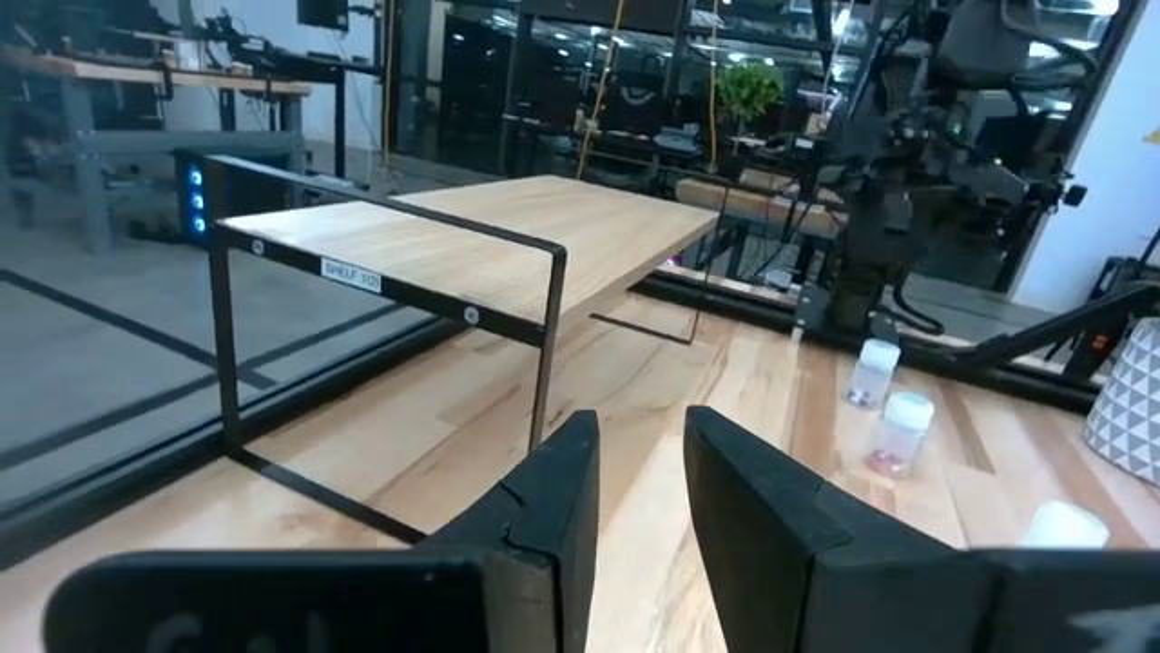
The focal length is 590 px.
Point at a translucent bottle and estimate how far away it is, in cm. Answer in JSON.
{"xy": [879, 354], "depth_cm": 55.7}
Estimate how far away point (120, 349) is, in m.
2.08
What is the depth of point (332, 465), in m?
0.37
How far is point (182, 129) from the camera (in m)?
3.17
